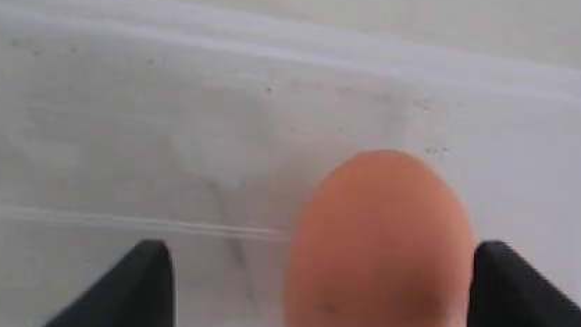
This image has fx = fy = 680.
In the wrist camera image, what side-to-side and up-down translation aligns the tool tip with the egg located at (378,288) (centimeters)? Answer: 0.9 centimetres to the right / 0.6 centimetres down
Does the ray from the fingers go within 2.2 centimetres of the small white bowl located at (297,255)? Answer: No small white bowl in view, so I can't say.
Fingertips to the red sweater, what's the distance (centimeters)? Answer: I'd need a view that shows the red sweater, and this one doesn't.
